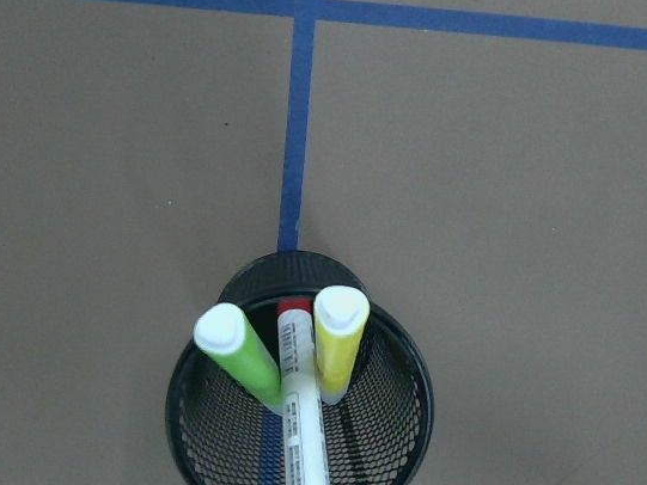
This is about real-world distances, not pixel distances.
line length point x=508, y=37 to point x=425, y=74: 1.7 inches
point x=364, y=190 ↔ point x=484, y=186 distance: 2.4 inches
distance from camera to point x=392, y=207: 10.8 inches
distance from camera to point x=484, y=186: 10.9 inches
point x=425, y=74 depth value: 10.5 inches
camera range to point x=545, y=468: 11.8 inches
